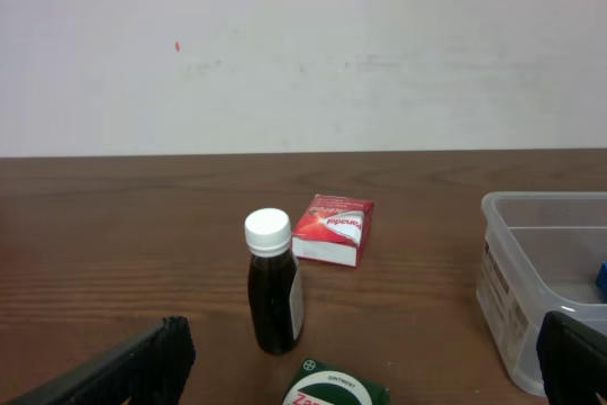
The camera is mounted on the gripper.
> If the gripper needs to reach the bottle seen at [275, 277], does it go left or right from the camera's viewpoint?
left
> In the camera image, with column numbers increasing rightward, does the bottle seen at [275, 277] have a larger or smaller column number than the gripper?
smaller
